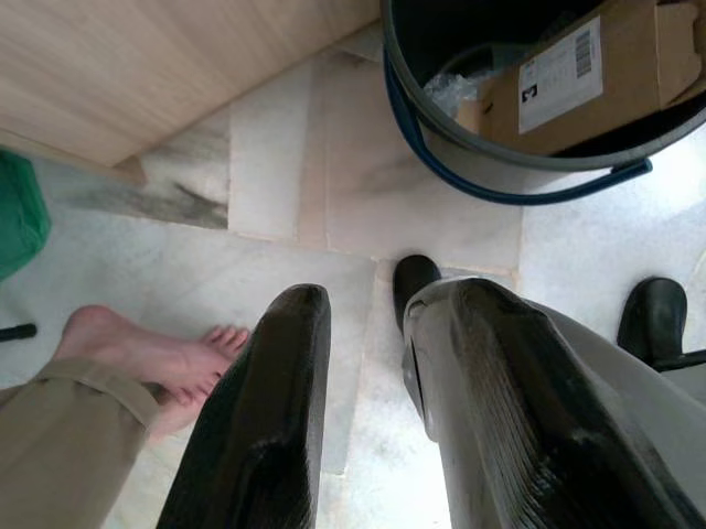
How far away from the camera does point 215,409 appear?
0.204 ft

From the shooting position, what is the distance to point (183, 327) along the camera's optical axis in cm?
70.4

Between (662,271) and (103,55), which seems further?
(662,271)

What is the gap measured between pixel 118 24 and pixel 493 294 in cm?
42.8

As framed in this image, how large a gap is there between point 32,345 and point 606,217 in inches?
35.89

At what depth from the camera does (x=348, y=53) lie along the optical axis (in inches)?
25.88

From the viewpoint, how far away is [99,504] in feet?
1.27

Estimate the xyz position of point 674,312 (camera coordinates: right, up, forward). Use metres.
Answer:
(0.412, -0.063, 0.583)

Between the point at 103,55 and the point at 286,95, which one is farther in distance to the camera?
the point at 286,95

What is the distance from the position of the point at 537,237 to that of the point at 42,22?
58.5 cm

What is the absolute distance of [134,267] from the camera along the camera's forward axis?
72.4 centimetres

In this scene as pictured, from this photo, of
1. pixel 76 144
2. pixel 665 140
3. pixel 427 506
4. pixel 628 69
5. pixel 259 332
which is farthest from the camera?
pixel 427 506

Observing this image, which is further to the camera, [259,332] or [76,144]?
[76,144]

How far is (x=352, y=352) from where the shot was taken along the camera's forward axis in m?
0.65

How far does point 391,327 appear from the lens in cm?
64.8

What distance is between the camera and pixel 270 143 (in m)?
0.68

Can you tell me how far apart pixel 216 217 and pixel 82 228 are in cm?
24.4

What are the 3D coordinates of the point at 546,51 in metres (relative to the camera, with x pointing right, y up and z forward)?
(0.217, 0.245, 0.516)

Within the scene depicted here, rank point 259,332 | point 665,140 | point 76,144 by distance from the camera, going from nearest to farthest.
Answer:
point 259,332 → point 665,140 → point 76,144

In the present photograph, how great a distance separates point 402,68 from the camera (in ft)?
1.21

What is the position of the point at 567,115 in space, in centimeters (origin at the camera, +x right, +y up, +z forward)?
(21.9, 15.5, 46.8)

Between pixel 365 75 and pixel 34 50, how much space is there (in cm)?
41.6
